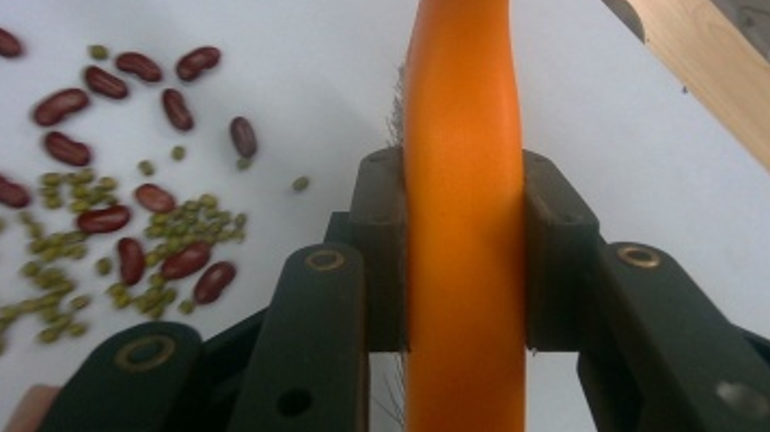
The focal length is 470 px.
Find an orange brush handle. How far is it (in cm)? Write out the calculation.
Position in the image: (464, 158)
Endpoints: (409, 192), (521, 191)
Apparent span = √((521 - 409)² + (192 - 191)²) = 112 px
True span ≈ 1.7 cm
Depth = focal length · true span / apparent span = 470 · 1.7 / 112 = 7.1 cm
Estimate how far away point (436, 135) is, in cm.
7.2
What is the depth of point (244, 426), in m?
0.042
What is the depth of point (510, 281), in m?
0.072
